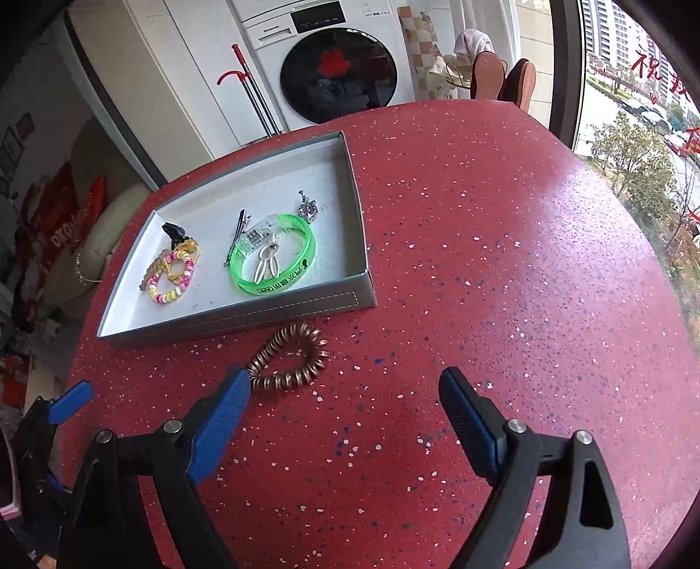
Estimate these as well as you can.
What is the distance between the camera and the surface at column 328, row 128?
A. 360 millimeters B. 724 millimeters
A
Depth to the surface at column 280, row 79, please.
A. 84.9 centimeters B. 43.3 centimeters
A
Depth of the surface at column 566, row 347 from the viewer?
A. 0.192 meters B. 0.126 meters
B
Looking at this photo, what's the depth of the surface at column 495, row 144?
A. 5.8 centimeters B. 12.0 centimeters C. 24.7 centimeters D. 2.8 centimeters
C
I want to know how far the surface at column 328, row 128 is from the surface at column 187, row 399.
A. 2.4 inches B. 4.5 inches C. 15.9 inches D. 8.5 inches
C
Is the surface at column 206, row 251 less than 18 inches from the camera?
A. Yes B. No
A
